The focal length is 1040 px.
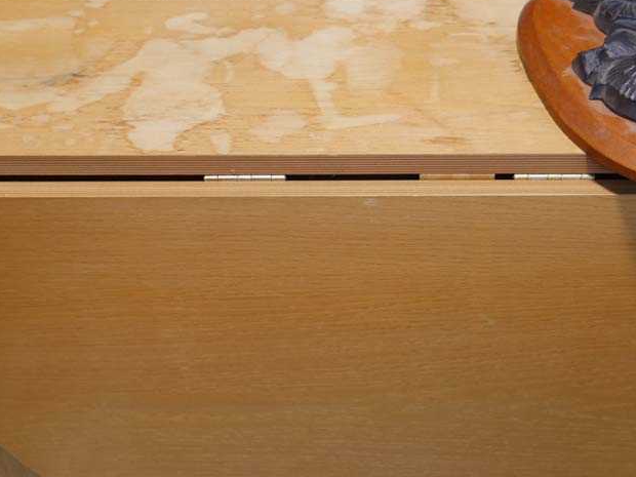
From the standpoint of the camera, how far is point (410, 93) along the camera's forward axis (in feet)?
3.45

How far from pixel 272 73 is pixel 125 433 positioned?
43 centimetres

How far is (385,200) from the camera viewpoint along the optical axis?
965 millimetres

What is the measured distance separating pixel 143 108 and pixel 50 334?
0.25 meters

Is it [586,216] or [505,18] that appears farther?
[505,18]

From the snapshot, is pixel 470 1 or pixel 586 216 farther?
pixel 470 1

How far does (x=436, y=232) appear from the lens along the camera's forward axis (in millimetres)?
984

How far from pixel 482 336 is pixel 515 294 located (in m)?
0.06

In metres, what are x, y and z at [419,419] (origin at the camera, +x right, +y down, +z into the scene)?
(0.11, 0.20, 1.13)

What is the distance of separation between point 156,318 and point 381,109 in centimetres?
31

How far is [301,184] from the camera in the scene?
0.98 metres

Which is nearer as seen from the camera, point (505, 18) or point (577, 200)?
point (577, 200)

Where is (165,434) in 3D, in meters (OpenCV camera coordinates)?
(-0.17, 0.22, 1.16)

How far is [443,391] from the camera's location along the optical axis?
3.63 ft

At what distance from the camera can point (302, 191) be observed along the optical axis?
0.97m

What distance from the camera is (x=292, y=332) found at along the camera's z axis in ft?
3.48

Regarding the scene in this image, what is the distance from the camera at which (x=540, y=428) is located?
3.72 ft

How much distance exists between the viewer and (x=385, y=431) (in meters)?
1.14

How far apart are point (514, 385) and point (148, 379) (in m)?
0.39

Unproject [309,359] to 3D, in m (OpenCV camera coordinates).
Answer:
(-0.01, 0.13, 1.08)

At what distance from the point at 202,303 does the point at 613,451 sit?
0.49 meters
